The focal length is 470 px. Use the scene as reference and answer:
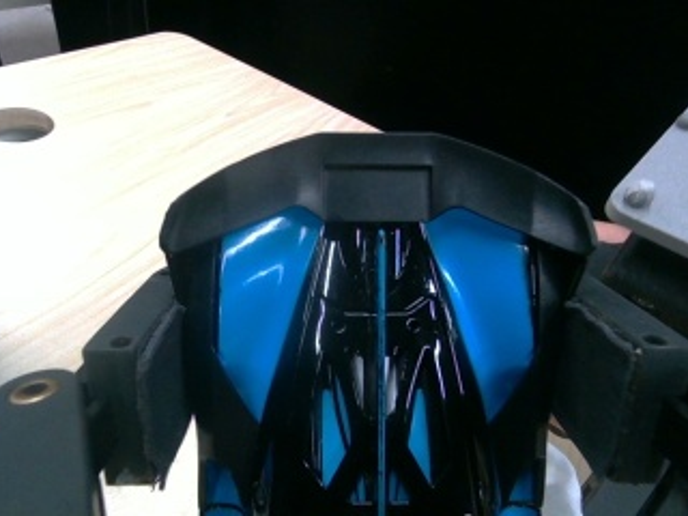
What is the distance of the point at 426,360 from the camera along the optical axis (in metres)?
0.07

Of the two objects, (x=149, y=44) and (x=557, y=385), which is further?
(x=149, y=44)

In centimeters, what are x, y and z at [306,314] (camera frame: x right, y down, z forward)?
(-0.6, 0.9, 7.4)

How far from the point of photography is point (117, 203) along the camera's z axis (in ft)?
1.00

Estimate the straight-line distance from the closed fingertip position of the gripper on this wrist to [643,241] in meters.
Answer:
0.08

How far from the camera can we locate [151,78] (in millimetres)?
434

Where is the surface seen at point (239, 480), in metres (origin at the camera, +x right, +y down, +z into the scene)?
(-0.017, 0.037, 0.076)

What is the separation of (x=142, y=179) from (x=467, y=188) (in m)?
0.31

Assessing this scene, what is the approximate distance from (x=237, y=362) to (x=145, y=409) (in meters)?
0.01

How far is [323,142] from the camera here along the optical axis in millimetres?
70

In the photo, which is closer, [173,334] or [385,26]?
[173,334]

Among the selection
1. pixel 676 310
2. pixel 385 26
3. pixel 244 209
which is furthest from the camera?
pixel 385 26

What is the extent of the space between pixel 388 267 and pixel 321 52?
3.497 feet

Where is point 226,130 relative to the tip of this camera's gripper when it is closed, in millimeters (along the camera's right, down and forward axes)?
(-106, -120, 290)

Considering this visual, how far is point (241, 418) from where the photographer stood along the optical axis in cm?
7.5

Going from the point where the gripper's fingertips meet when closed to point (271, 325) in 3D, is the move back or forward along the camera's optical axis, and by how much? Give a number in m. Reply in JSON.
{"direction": "back", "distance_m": 0.040}

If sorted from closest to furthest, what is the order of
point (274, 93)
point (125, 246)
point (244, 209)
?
point (244, 209) → point (125, 246) → point (274, 93)

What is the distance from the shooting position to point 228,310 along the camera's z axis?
0.243 ft

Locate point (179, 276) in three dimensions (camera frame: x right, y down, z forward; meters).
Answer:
(-0.027, 0.003, 0.076)

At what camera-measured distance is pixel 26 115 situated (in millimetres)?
348

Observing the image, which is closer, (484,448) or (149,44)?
(484,448)

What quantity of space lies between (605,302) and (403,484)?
1.68 inches

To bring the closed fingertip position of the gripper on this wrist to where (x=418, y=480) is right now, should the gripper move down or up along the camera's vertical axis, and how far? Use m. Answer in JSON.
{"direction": "down", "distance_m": 0.028}

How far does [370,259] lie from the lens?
7.4 centimetres

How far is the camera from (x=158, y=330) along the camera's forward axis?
72 millimetres

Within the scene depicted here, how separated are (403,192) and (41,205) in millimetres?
293
